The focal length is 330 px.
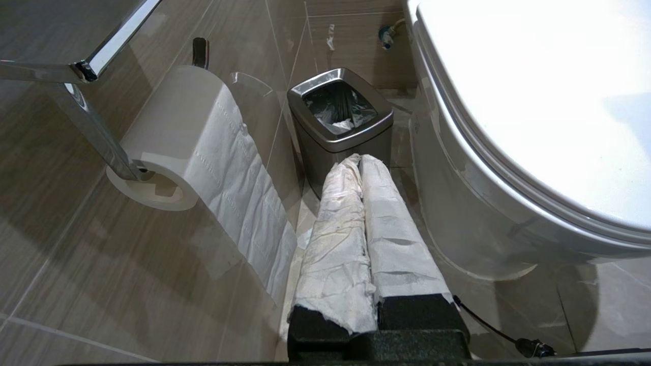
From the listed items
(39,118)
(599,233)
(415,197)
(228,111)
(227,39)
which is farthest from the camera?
(415,197)

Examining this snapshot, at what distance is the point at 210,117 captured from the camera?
0.814 feet

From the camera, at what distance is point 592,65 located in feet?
1.490

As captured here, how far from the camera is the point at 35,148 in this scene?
207 millimetres

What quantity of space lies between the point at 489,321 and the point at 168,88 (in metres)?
0.733

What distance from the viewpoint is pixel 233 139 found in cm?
28.2

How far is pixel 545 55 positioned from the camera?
0.476m

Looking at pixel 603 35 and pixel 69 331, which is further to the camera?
pixel 603 35

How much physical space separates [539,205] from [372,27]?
817 millimetres

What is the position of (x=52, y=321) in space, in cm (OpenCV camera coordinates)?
(-18.5, 9.0, 22.1)

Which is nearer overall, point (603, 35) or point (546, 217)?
point (546, 217)

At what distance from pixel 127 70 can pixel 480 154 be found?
40.2 cm

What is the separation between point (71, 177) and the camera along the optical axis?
0.761 ft

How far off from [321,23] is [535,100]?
76.4 cm

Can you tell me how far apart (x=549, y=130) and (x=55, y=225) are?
0.500m

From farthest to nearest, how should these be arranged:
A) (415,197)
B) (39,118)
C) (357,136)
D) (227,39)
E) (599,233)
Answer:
(415,197) → (357,136) → (227,39) → (599,233) → (39,118)

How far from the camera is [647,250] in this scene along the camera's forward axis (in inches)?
13.41

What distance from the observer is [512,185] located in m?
0.393

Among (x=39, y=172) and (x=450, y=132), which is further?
(x=450, y=132)

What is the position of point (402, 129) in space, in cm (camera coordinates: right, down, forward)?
(24.2, -18.6, 103.4)

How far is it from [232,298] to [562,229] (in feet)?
1.479

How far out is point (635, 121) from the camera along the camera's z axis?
15.51 inches

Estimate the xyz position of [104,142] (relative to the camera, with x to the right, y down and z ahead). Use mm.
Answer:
(-121, -25, 178)
